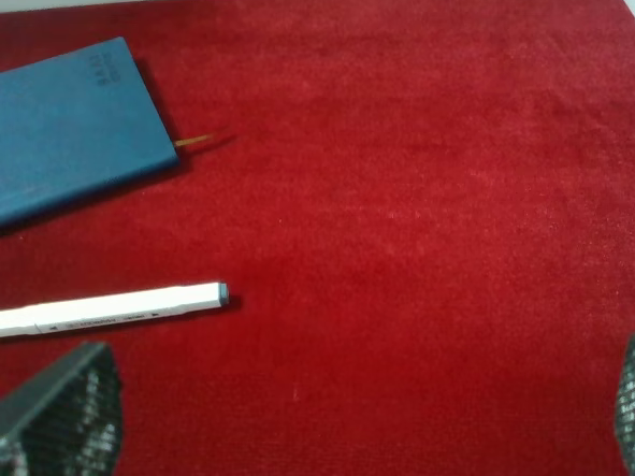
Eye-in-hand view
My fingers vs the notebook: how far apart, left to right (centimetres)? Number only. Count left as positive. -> 20.4
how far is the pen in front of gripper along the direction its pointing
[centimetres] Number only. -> 25.1
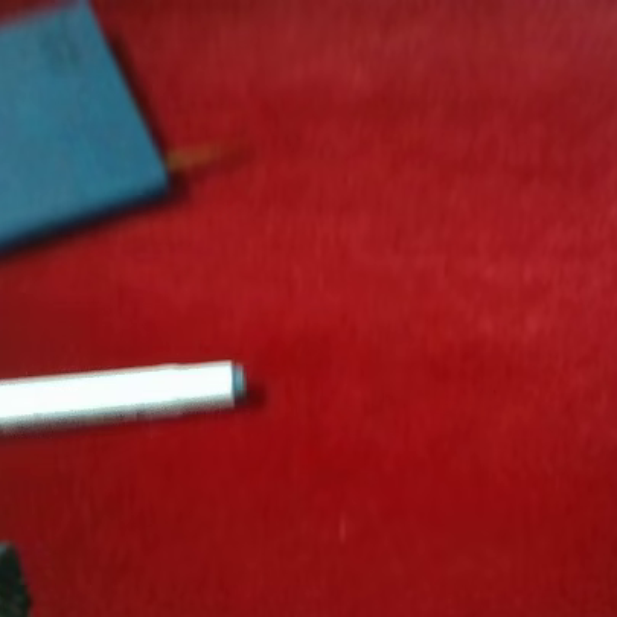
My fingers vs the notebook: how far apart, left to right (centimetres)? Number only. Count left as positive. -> 18.2
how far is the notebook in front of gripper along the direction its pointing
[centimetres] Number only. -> 39.9
